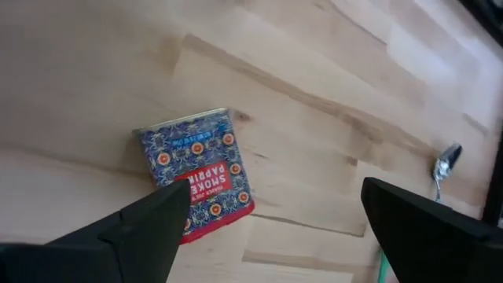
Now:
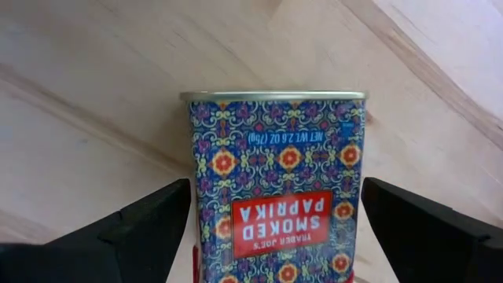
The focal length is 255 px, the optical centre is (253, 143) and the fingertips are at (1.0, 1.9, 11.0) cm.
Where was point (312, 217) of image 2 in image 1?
[220, 176]
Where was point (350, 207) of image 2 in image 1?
[238, 166]
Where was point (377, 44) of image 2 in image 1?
[238, 75]
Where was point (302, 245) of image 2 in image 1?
[219, 192]
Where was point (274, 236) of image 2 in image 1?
[202, 191]
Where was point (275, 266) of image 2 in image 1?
[207, 206]
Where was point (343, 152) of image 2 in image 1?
[224, 138]
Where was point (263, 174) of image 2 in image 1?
[186, 159]
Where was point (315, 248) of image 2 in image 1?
[226, 192]
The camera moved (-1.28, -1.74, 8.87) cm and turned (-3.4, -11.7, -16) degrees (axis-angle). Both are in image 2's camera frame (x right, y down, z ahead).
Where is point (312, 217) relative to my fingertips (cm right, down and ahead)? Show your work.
Same point in image 1: (220, 176)
Lens distortion: small
Corrected for the turn = (220, 176) rotated by (3.4, 11.7, 16) degrees = (266, 158)
Shift in y = 158 - 217 = -59 px
Pixels from centre = 158 - 143 = 15 px
Depth = (focal length * move down - pixels from centre * move ahead) / shift = (255 * (-1.74) - 15 * 8.87) / (-59) = (-443.7 - 133.05) / (-59) = -576.75 / (-59) = 9.8 cm
Right of the camera = (x - centre x) * depth / focal length = (312 - 253) * 9.8 / 255 = 2.3 cm
Down from the camera = (y - centre y) * depth / focal length = (217 - 143) * 9.8 / 255 = 2.8 cm
Offset = (right, down, depth) - fingertips = (2.3, 2.8, 9.8) - (1.0, 1.9, 11.0) = (1.3, 0.9, -1.2) cm
Between the fingers? yes
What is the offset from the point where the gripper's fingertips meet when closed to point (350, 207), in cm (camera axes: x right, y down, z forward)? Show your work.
Same point in image 1: (238, 166)
Lens distortion: small
Corrected for the turn = (238, 166) rotated by (3.4, 11.7, 16) degrees = (286, 153)
Shift in x = 286 - 350 = -64 px
Pixels from centre = 286 - 253 = 33 px
Depth = (focal length * move right - pixels from centre * move ahead) / shift = (255 * (-1.28) - 33 * 8.87) / (-64) = (-326.4 - 292.71) / (-64) = -619.11 / (-64) = 9.7 cm
Right of the camera = (x - centre x) * depth / focal length = (350 - 253) * 9.7 / 255 = 3.7 cm
Down from the camera = (y - centre y) * depth / focal length = (207 - 143) * 9.7 / 255 = 2.4 cm
Offset = (right, down, depth) - fingertips = (3.7, 2.4, 9.7) - (1.0, 1.9, 11.0) = (2.7, 0.5, -1.3) cm
Between the fingers? maybe
